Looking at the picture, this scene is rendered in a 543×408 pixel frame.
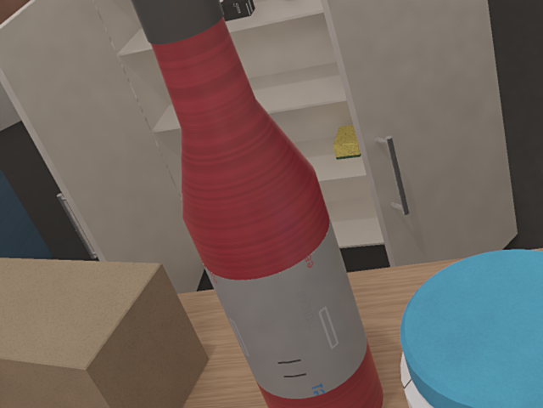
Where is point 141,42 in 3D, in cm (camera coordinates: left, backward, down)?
(29.3, -155.9, -36.4)

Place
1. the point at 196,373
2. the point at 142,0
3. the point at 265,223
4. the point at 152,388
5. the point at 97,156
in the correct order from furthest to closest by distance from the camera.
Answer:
the point at 97,156, the point at 196,373, the point at 152,388, the point at 265,223, the point at 142,0

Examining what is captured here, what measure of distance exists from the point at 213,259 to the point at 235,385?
0.453ft

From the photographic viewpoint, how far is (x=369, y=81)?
112.7cm

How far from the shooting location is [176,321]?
1.284 ft

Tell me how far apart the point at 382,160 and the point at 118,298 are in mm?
886

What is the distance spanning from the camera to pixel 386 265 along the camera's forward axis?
163.2 cm

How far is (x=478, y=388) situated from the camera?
20.8 centimetres

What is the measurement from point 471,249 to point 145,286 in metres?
1.204

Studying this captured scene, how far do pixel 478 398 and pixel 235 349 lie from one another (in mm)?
235

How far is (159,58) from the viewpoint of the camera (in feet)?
0.832

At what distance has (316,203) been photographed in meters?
0.286

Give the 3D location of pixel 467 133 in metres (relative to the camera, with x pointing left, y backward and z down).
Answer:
(-0.383, -1.352, -0.138)

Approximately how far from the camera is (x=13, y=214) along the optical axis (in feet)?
6.441

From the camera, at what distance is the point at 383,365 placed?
0.378 metres

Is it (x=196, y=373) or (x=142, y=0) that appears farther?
(x=196, y=373)

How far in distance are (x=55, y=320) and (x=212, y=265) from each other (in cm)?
12.1

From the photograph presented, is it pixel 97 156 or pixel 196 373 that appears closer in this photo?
pixel 196 373

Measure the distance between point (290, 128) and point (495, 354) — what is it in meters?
1.598

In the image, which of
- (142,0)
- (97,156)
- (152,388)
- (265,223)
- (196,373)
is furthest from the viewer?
(97,156)

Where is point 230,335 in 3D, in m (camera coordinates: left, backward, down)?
(0.026, -0.434, 0.082)

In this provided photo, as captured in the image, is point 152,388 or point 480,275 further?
point 152,388

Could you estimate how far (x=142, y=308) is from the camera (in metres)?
0.365
